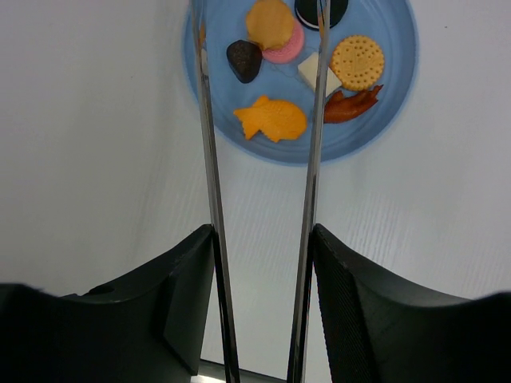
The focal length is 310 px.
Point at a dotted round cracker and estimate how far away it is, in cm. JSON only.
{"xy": [357, 61], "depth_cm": 27.2}
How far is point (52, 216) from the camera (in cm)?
28.4
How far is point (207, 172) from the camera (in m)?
0.285
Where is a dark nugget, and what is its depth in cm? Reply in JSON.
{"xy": [243, 59], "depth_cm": 26.2}
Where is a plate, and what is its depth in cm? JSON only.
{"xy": [392, 104], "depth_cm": 27.2}
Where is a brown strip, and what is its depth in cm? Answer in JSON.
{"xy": [350, 104], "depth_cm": 26.9}
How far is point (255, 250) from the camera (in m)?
0.287
